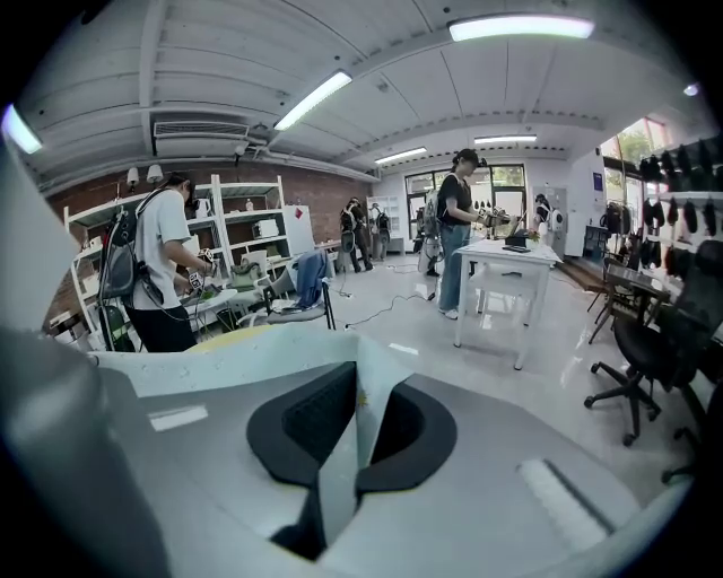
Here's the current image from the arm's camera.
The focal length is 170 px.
Compared with pixel column 456, row 213, is pixel column 360, row 238 farther from the camera?
A. Yes
B. No
A
What distance is pixel column 426, row 314 from the camera at?
A. 1.12m
B. 1.77m
B
the depth at pixel column 244, row 262?
A. 2.01m
B. 0.93m
A
I need to know which is nearer the camera, pixel column 477, row 285 or pixel column 449, row 189.
A. pixel column 449, row 189
B. pixel column 477, row 285
B
What is the distance between the camera and pixel column 328, row 209?
A. 2.77m
B. 3.99m
B
